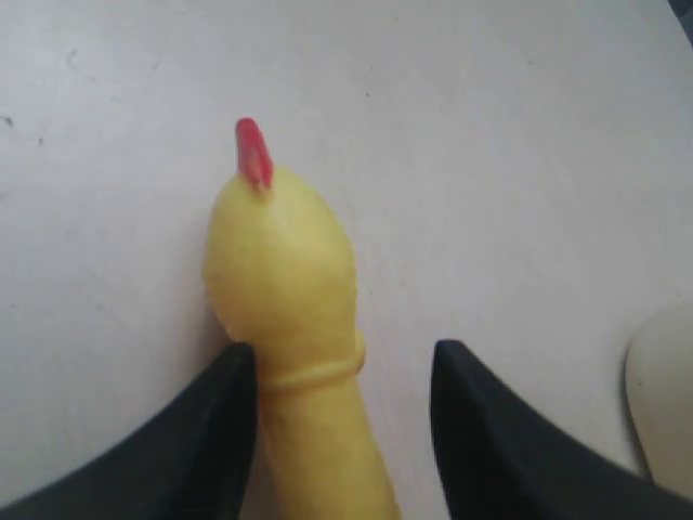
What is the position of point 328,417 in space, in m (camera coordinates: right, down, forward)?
(-0.003, 0.038, 0.114)

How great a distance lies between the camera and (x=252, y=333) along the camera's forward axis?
11.6cm

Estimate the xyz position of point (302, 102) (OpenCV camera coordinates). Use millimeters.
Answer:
(-17, -53, 209)

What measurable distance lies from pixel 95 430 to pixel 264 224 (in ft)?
0.222

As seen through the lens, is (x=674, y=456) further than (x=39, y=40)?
Yes

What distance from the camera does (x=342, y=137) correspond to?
0.212m

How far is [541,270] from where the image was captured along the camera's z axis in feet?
0.767

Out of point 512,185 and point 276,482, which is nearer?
point 276,482

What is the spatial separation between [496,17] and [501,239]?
0.145 m

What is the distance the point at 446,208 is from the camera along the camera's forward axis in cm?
22.2

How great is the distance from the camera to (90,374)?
5.35 inches

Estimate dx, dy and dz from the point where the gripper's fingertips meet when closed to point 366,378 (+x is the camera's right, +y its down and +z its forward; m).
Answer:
(0.008, 0.014, 0.053)

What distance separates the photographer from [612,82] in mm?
334

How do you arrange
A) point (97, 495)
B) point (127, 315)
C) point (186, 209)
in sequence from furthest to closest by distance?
point (186, 209)
point (127, 315)
point (97, 495)

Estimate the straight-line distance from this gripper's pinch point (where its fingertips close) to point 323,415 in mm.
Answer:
10

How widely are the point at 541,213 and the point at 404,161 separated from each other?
0.076 metres

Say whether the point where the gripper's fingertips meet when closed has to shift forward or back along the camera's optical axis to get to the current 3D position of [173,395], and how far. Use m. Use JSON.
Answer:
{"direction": "forward", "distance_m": 0.023}

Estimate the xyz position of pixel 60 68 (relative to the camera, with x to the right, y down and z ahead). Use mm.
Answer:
(-88, -52, 167)

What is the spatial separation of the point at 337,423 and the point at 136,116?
0.385 feet

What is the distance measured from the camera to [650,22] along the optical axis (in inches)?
15.76

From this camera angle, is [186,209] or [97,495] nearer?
[97,495]

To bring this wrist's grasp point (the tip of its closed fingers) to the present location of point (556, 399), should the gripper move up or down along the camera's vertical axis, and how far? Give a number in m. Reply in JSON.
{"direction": "down", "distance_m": 0.031}

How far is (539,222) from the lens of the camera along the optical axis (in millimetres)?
246

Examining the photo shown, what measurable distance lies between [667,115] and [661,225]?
0.332 ft

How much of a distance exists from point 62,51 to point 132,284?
0.263ft

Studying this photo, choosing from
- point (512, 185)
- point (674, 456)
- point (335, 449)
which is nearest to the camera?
point (335, 449)

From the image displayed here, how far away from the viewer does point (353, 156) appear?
210 mm
